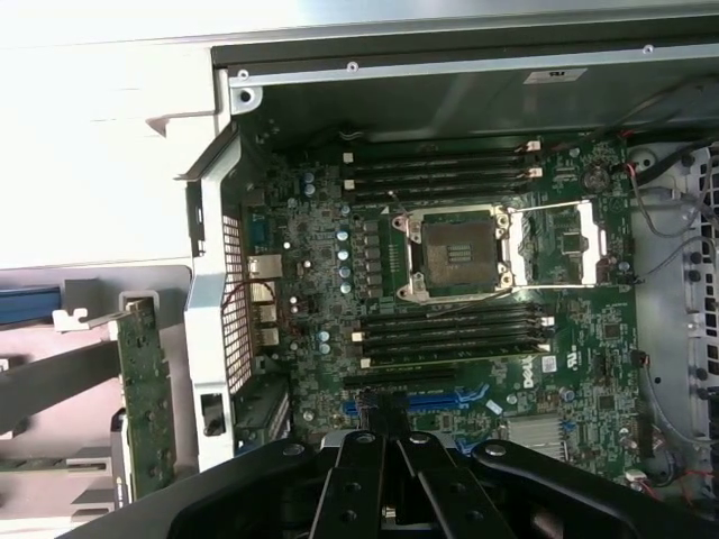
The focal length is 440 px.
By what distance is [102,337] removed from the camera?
364 mm

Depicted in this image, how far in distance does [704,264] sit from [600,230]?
0.132m

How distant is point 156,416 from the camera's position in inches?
12.70

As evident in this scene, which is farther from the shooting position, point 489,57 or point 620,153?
point 620,153

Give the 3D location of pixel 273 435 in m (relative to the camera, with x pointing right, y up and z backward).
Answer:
(-0.052, -0.099, -0.273)

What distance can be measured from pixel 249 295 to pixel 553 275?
237 mm

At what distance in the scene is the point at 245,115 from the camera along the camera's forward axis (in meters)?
0.203

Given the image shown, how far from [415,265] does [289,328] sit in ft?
0.359

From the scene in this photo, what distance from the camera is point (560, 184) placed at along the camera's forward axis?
1.152ft

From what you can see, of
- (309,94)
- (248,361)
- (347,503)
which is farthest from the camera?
(248,361)

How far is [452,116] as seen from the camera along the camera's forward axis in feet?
0.986

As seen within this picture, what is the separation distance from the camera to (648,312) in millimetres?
361

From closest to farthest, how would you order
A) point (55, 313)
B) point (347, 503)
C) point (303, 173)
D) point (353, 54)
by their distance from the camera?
1. point (347, 503)
2. point (353, 54)
3. point (55, 313)
4. point (303, 173)

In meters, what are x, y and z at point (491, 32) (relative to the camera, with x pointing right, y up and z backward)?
(0.062, 0.113, -0.203)

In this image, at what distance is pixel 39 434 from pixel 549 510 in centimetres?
41.6

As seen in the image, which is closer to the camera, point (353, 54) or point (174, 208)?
point (353, 54)

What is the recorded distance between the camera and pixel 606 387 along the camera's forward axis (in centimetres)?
35.7

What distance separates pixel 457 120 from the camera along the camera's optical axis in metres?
0.311

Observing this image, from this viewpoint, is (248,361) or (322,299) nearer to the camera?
(248,361)

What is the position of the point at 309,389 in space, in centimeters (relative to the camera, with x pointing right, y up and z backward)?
(-3.9, -9.1, -35.3)

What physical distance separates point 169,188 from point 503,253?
0.277 metres

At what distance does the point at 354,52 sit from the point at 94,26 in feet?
0.953

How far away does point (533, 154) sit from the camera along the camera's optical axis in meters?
0.334
